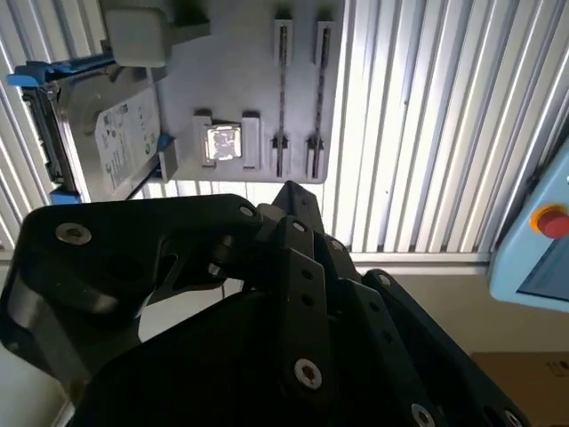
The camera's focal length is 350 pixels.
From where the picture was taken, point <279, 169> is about 14 in away.
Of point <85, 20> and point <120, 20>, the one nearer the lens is point <120, 20>.
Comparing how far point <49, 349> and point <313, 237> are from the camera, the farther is point <313, 237>.
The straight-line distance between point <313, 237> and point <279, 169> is 9 in.
